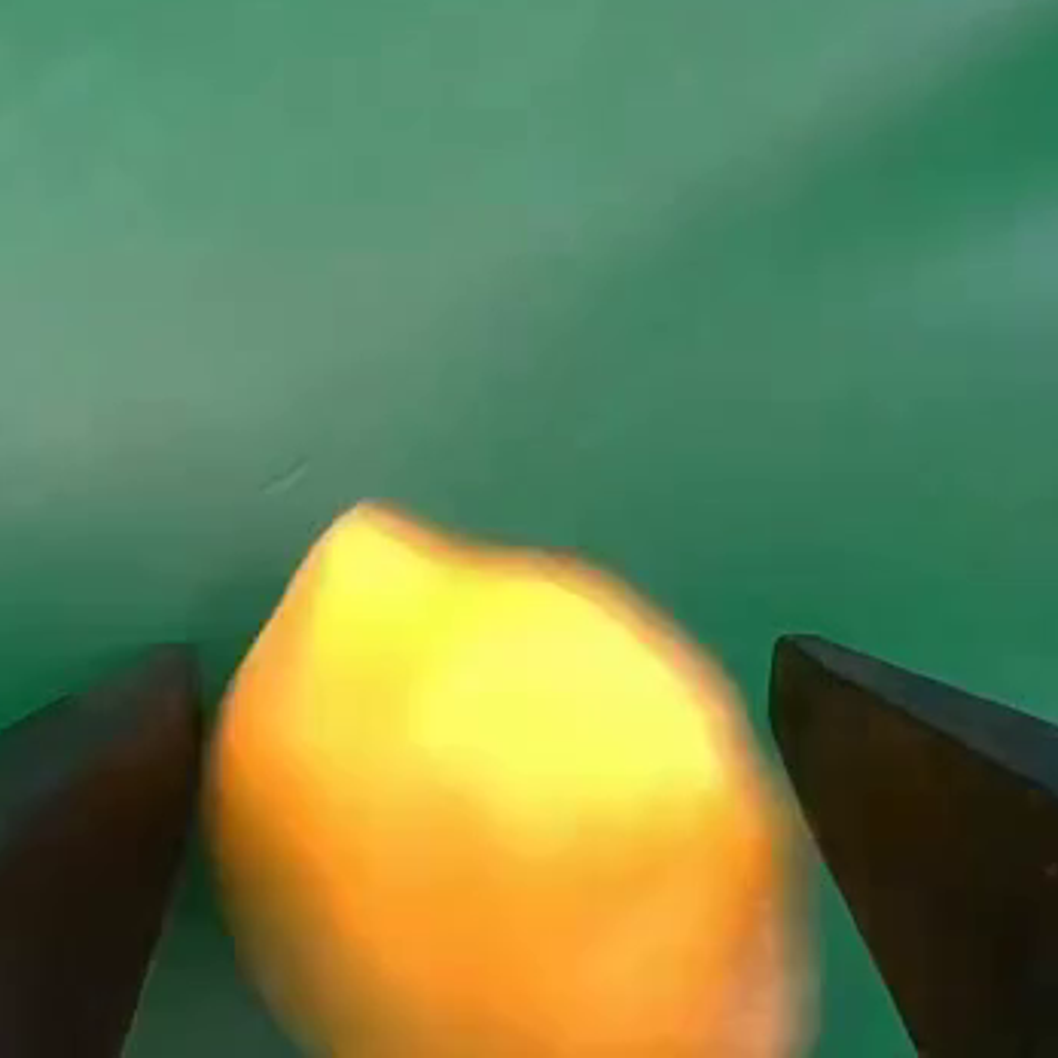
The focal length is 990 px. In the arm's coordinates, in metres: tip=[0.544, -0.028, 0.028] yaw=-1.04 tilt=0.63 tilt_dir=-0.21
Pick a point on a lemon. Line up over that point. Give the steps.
Lemon: pixel (492, 800)
Where the gripper would land: (480, 690)
Offset right in the picture ≈ -0.009 m
Offset up in the picture ≈ -0.009 m
Picture right, in the arm's axes = (cos(yaw), sin(yaw)) = (cos(-1.04), sin(-1.04)) = (0.506, -0.862)
Picture up, in the arm's axes = (-sin(yaw), cos(yaw)) = (0.862, 0.506)
Move = offset right · picture right + offset up · picture up = -0.009 · (0.506, -0.862) + (-0.009) · (0.862, 0.506) = (-0.012, 0.003) m
Target = tip + move = (0.544, -0.028) + (-0.012, 0.003) = (0.532, -0.025) m
Distance to move = √((-0.012)² + 0.003²) = 0.012 m
Lined up already (within 0.02 m)? 0.012 < 0.02, so yes
